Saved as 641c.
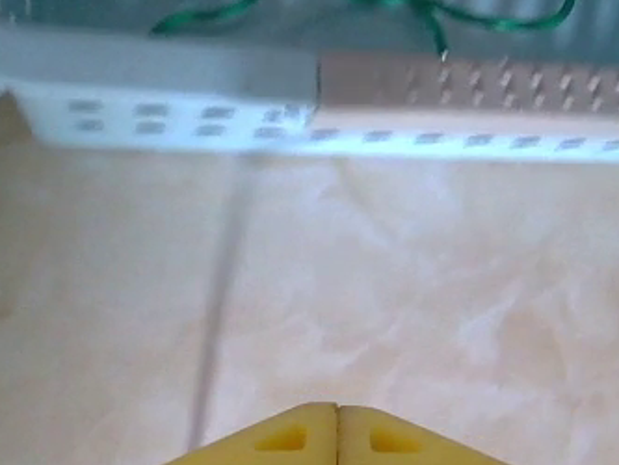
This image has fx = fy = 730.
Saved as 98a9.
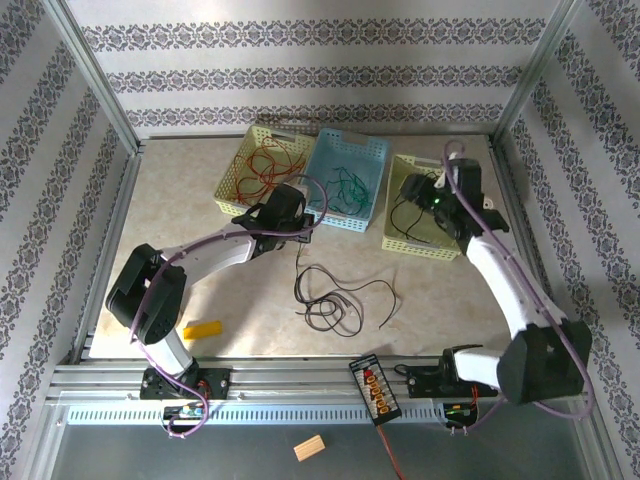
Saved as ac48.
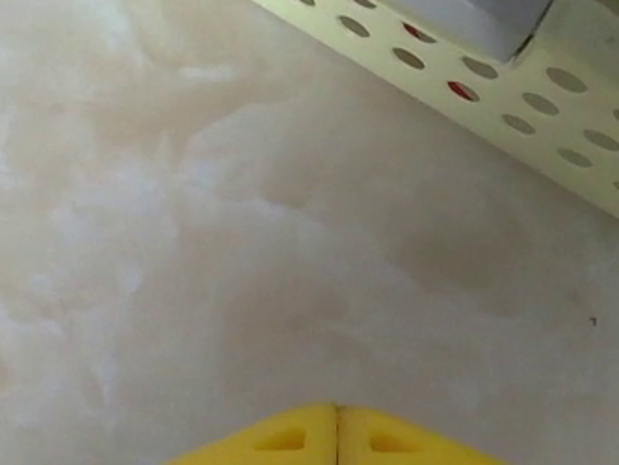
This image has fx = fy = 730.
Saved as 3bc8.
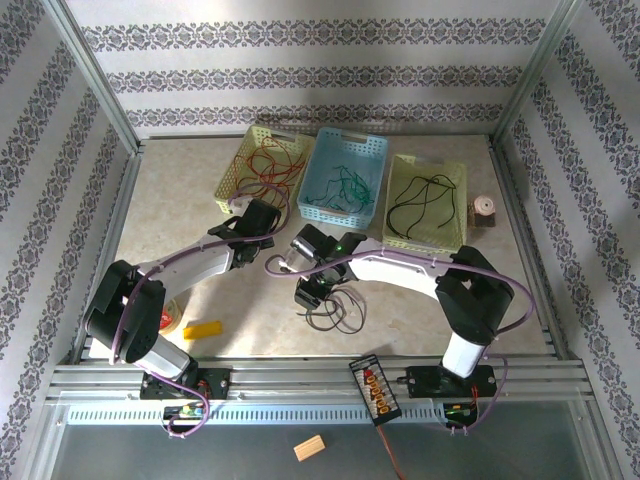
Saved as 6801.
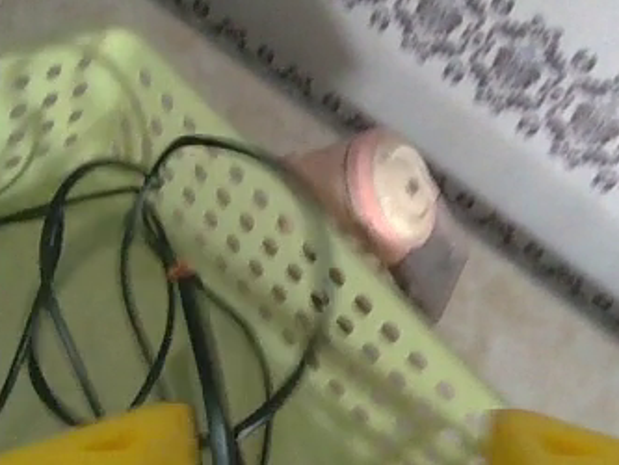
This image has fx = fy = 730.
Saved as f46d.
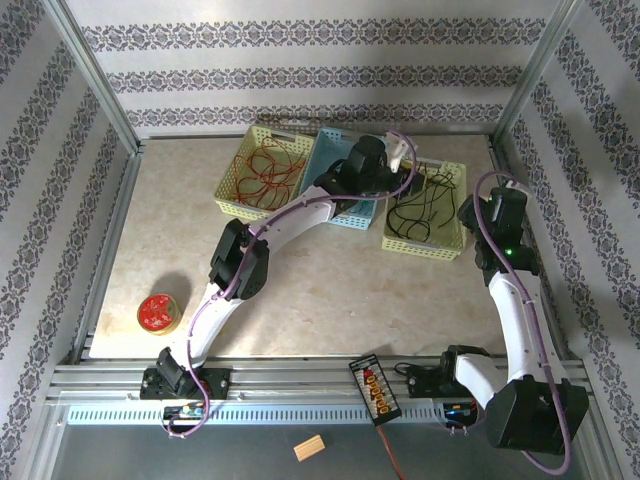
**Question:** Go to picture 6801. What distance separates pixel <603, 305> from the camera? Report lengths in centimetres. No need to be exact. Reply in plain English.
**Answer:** Approximately 51 cm.

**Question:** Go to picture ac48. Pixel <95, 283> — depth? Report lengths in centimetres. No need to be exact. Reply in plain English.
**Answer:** Pixel <95, 283> sits about 18 cm away.

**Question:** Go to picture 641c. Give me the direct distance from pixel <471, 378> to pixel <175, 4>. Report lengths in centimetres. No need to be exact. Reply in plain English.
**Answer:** 14 cm or so.

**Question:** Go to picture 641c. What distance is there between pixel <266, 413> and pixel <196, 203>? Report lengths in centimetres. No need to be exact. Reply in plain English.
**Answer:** I'd say 6 cm.

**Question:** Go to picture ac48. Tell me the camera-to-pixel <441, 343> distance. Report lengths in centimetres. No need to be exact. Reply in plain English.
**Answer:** 18 cm from the camera.

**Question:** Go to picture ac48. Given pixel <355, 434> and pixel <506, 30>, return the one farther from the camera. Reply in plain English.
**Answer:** Pixel <506, 30> sits farther back.

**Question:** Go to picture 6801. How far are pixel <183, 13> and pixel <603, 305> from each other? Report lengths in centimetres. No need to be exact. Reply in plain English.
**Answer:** About 37 cm.

